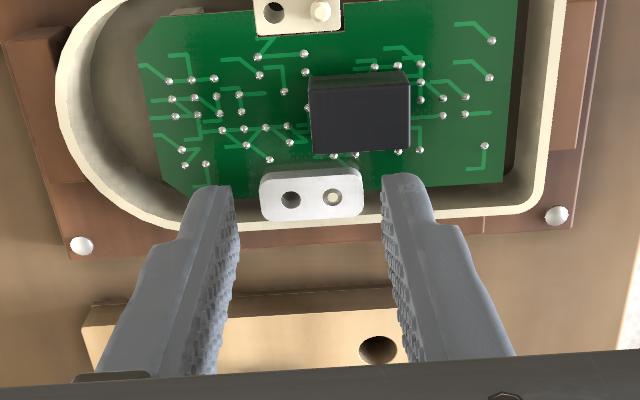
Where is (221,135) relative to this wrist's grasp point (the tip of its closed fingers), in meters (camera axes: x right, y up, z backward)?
(-0.025, 0.021, -0.006)

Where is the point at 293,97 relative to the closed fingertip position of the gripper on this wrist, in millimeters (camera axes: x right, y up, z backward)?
(-4, 31, 0)

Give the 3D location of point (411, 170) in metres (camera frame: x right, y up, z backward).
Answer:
(0.027, 0.009, -0.175)

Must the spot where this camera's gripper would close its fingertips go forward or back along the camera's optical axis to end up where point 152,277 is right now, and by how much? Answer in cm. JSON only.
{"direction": "back", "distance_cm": 4.3}

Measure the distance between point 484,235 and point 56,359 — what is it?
0.608 feet

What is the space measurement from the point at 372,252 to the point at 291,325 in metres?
0.04

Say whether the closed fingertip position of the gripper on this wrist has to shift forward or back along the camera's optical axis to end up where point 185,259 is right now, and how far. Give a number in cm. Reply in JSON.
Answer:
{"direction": "back", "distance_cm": 3.9}

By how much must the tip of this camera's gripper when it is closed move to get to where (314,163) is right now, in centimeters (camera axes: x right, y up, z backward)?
(0.1, 1.4, -1.0)

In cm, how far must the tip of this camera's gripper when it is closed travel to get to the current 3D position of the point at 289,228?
3.0

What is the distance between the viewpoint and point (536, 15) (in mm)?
164

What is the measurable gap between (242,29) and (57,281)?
0.455 ft

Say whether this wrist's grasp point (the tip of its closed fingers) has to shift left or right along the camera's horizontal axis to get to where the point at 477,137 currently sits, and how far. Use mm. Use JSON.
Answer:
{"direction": "right", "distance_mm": 48}

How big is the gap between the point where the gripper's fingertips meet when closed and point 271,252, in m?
0.07

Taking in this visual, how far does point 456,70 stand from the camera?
16.1cm

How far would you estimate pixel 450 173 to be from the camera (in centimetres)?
17.6

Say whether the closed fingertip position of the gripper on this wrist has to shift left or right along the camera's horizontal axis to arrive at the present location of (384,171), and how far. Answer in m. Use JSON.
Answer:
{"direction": "right", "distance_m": 0.022}

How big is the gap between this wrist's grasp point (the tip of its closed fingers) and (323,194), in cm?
1.5

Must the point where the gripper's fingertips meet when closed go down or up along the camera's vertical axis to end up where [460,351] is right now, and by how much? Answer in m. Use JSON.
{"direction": "down", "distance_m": 0.021}

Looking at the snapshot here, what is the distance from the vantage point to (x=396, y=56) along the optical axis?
15.9cm

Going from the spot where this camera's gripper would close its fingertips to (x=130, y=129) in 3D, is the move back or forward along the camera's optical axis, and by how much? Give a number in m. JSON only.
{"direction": "forward", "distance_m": 0.022}
